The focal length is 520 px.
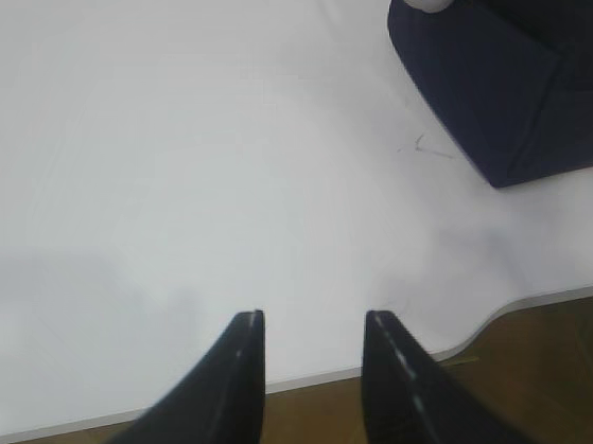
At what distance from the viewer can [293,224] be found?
1.325ft

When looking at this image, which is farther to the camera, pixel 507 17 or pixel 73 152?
pixel 73 152

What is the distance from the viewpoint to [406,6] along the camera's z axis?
17.02 inches

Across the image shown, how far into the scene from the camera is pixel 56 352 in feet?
1.192

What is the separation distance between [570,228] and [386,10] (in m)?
0.302

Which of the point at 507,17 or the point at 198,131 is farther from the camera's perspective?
the point at 198,131

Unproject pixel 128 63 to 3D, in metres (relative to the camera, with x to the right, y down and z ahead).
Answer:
(-0.172, -0.164, 0.540)

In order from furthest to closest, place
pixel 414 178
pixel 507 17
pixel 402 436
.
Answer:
pixel 414 178 > pixel 507 17 > pixel 402 436

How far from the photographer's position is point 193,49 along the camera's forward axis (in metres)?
0.543

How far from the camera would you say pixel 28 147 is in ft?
1.584

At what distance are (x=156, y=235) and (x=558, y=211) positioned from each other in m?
0.305

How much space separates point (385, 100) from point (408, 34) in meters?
0.059

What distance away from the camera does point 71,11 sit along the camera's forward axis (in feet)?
1.985

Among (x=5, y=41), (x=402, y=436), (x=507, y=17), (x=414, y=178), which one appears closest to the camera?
(x=402, y=436)

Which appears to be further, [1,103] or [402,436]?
[1,103]

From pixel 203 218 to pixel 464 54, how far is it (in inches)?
9.06

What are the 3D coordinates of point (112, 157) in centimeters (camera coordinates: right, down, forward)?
(-16.2, -5.7, 46.5)

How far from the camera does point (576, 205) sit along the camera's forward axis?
15.21 inches

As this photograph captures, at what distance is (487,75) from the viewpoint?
1.147 feet

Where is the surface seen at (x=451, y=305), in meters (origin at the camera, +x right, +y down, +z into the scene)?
(0.104, 0.056, 0.353)

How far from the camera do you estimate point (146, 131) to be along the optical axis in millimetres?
479

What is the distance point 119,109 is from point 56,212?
0.122m

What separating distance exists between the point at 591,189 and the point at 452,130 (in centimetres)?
11.1
